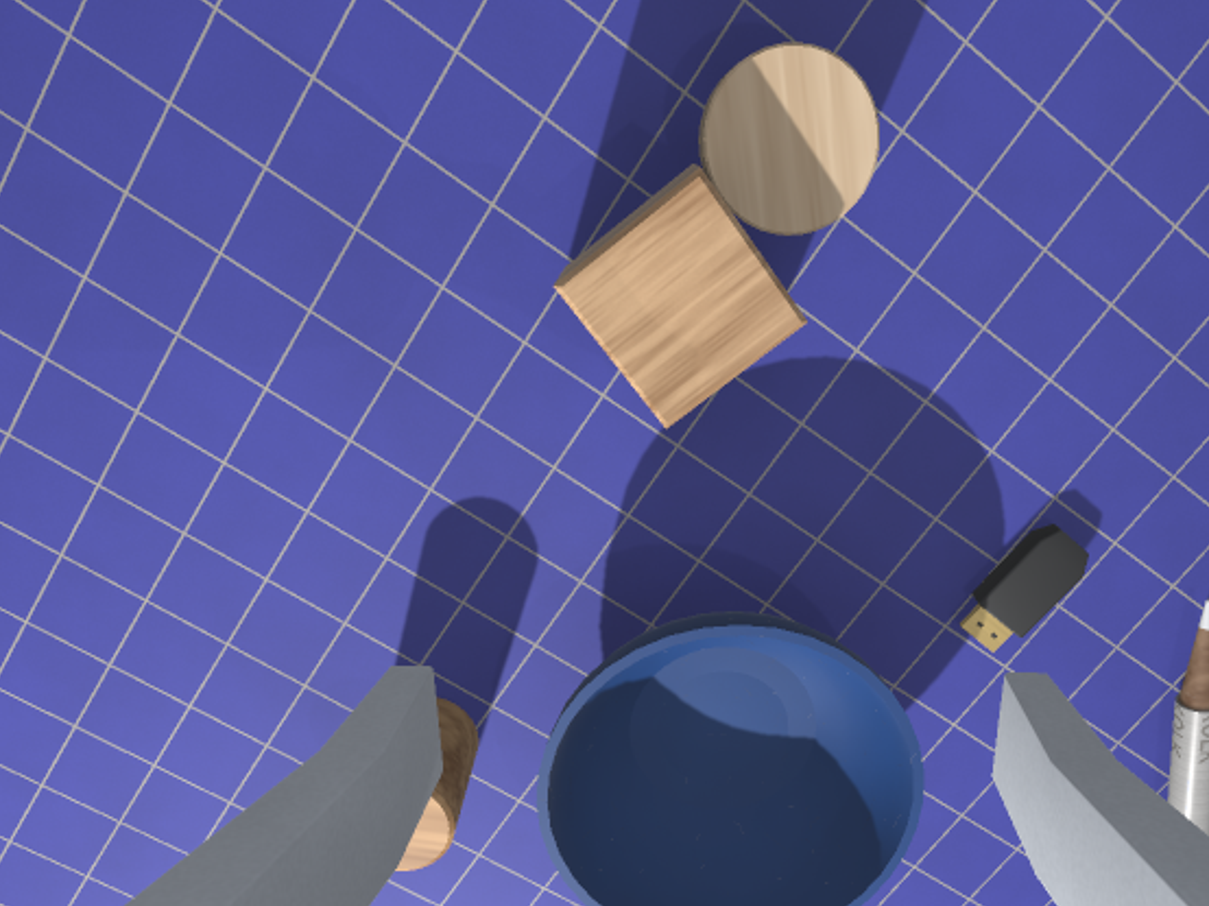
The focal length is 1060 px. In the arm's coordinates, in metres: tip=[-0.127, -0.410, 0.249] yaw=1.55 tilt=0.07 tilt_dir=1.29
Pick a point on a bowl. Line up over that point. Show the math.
Bowl: pixel (729, 784)
Spot straight below the gripper: (683, 441)
Offset right in the picture ~ 0.015 m
Offset up in the picture ~ -0.113 m
Picture right, in the arm's axes = (cos(yaw), sin(yaw)) = (cos(1.55), sin(1.55)) = (0.021, 1.000)
Picture up, in the arm's axes = (-sin(yaw), cos(yaw)) = (-1.000, 0.021)
Move = offset right * picture right + offset up * picture up = 0.015 * (0.021, 1.000) + (-0.113) * (-1.000, 0.021) = (0.113, 0.013) m
New position = tip + move = (-0.127, -0.410) + (0.113, 0.013) = (-0.014, -0.397) m
Length of the move = sqrt(0.113**2 + 0.013**2) = 0.114 m
Lined up already (within 0.02 m)? 0.114 >= 0.02, so no
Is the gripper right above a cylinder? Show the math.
Cylinder: pixel (791, 138)
Spot straight below the gripper: (683, 441)
Offset right in the picture ~ 0.025 m
Offset up in the picture ~ 0.081 m
Picture right, in the arm's axes = (cos(yaw), sin(yaw)) = (cos(1.55), sin(1.55)) = (0.021, 1.000)
Picture up, in the arm's axes = (-sin(yaw), cos(yaw)) = (-1.000, 0.021)
Move = offset right * picture right + offset up * picture up = 0.025 * (0.021, 1.000) + 0.081 * (-1.000, 0.021) = (-0.080, 0.027) m
New position = tip + move = (-0.127, -0.410) + (-0.080, 0.027) = (-0.207, -0.383) m
Length of the move = sqrt((-0.080)**2 + 0.027**2) = 0.084 m
Lined up (within 0.02 m)? 0.084 >= 0.02, so no
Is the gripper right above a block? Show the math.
Block: pixel (679, 297)
Spot straight below the gripper: (683, 441)
Offset right in the picture ~ -0.002 m
Offset up in the picture ~ 0.046 m
Picture right, in the arm's axes = (cos(yaw), sin(yaw)) = (cos(1.55), sin(1.55)) = (0.021, 1.000)
Picture up, in the arm's axes = (-sin(yaw), cos(yaw)) = (-1.000, 0.021)
Move = offset right * picture right + offset up * picture up = -0.002 * (0.021, 1.000) + 0.046 * (-1.000, 0.021) = (-0.046, -0.001) m
New position = tip + move = (-0.127, -0.410) + (-0.046, -0.001) = (-0.173, -0.411) m
Length of the move = sqrt((-0.046)**2 + (-0.001)**2) = 0.046 m
Lined up (within 0.02 m)? 0.046 >= 0.02, so no
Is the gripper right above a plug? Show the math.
Plug: pixel (1024, 586)
Spot straight below the gripper: (683, 441)
Offset right in the picture ~ 0.102 m
Offset up in the picture ~ -0.042 m
Picture right, in the arm's axes = (cos(yaw), sin(yaw)) = (cos(1.55), sin(1.55)) = (0.021, 1.000)
Picture up, in the arm's axes = (-sin(yaw), cos(yaw)) = (-1.000, 0.021)
Move = offset right * picture right + offset up * picture up = 0.102 * (0.021, 1.000) + (-0.042) * (-1.000, 0.021) = (0.044, 0.101) m
New position = tip + move = (-0.127, -0.410) + (0.044, 0.101) = (-0.083, -0.309) m
Length of the move = sqrt(0.044**2 + 0.101**2) = 0.110 m
Lined up (within 0.02 m)? 0.110 >= 0.02, so no
